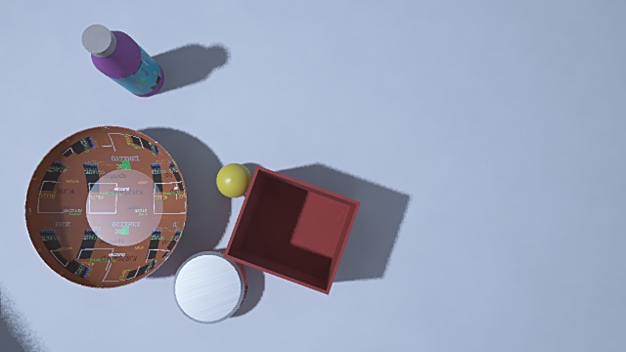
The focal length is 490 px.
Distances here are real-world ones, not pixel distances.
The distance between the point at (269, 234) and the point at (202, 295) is 108 millimetres.
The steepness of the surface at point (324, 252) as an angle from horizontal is 0 degrees.
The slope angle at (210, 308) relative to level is 0 degrees.
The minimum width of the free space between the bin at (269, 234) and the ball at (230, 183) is 9 millimetres.
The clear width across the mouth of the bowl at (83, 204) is 184 millimetres.
